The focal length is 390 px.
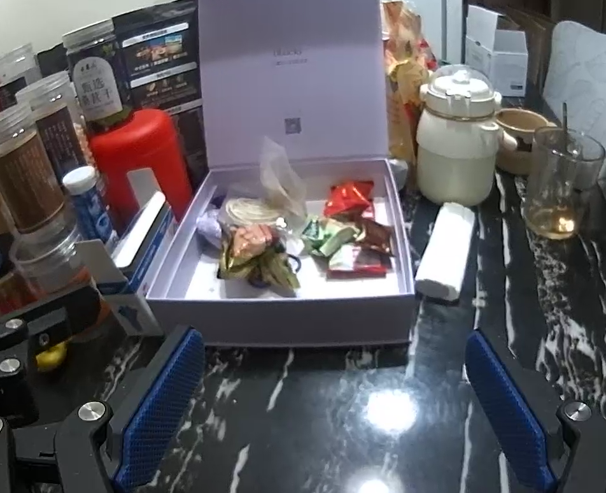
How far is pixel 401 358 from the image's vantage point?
0.307 m

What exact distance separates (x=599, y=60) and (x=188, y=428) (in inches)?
34.68

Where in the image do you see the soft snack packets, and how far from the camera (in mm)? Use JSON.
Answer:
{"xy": [330, 238], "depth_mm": 391}

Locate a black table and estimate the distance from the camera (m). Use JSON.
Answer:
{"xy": [318, 474], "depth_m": 0.240}

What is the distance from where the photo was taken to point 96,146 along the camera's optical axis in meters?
0.361

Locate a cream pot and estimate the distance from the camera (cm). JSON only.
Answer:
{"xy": [458, 156], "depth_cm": 39.1}

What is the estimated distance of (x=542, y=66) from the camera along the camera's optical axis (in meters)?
0.792

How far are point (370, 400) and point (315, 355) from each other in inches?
2.45

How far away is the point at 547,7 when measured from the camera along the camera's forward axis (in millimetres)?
2650

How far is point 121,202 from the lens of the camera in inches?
15.24

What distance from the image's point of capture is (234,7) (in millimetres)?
407

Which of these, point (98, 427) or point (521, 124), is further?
point (521, 124)

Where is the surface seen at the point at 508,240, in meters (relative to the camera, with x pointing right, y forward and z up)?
(0.229, 0.395, 0.004)

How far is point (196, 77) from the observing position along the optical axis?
44.5 centimetres

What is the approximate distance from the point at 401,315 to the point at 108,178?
1.034 ft

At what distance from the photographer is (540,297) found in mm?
327

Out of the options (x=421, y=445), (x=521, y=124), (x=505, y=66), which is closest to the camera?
(x=421, y=445)

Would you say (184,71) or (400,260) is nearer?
(400,260)

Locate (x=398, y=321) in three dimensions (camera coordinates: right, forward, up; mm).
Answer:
(75, 302, -61)

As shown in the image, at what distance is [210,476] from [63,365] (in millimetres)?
198
